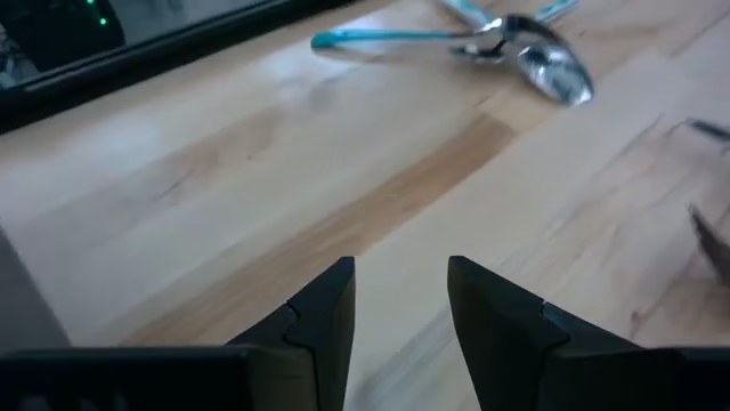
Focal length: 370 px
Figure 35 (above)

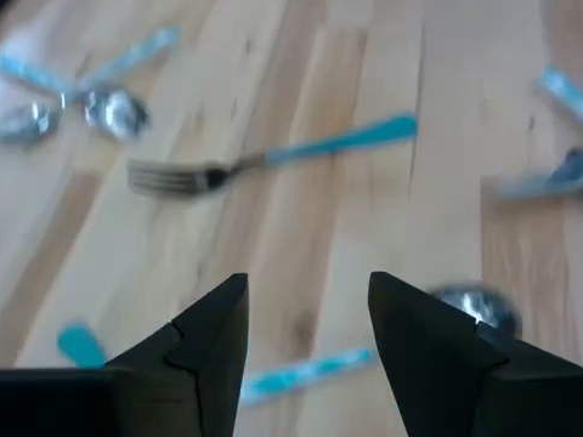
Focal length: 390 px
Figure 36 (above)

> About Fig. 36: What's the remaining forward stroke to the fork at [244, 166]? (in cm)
About 18.4 cm
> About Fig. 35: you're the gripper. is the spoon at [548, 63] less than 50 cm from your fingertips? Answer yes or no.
Yes
